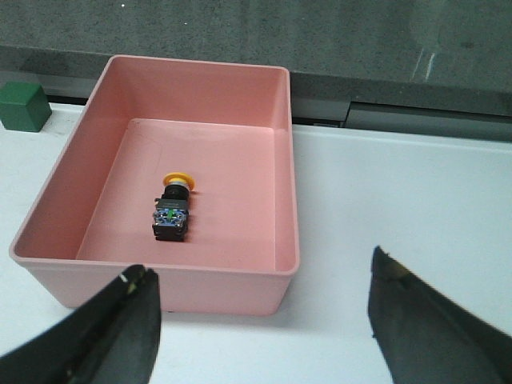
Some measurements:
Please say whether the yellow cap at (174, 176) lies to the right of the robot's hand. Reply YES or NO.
NO

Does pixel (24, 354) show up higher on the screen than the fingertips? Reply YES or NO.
NO

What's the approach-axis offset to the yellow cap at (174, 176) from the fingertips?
34.8 centimeters

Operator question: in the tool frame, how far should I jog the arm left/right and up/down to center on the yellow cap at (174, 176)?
left by 10.0 centimeters, then down by 8.8 centimeters

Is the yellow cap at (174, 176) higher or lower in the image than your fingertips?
higher

